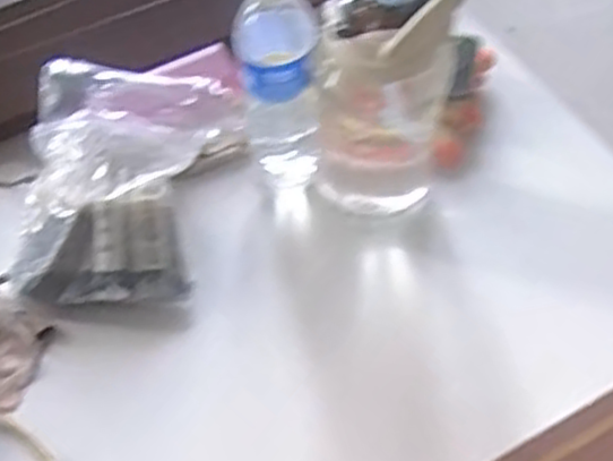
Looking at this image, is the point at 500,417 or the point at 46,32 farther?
the point at 46,32

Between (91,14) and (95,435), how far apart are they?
441mm

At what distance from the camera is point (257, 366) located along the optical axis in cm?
68.2

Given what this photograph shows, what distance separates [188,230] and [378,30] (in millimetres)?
260

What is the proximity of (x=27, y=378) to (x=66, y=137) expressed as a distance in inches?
8.23

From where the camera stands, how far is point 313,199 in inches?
30.31

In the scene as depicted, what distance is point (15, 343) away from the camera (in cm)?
68.2

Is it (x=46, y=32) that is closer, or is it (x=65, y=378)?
(x=65, y=378)

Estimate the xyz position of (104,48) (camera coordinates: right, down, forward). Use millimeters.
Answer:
(-216, -195, 881)

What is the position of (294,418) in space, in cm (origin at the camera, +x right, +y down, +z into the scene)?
(-1.0, 15.1, 65.8)

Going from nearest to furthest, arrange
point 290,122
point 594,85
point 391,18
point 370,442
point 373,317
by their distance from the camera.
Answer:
point 391,18 < point 370,442 < point 373,317 < point 290,122 < point 594,85

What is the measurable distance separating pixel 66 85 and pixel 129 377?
27.7 centimetres

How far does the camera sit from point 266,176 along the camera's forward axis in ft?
2.615

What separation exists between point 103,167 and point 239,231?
13.9 centimetres

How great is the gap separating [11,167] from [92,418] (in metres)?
0.277

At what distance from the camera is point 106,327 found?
0.691m

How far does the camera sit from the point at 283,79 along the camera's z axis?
2.209 feet

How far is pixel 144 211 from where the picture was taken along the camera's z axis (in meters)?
0.691

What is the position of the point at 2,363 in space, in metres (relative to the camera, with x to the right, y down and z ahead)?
(-0.250, 0.109, 0.670)

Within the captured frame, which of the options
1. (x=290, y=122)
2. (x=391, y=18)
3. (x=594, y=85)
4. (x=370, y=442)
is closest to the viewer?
(x=391, y=18)

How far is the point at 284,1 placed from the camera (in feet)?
2.064

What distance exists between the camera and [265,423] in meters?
0.655

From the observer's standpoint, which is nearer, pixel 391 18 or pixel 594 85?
pixel 391 18
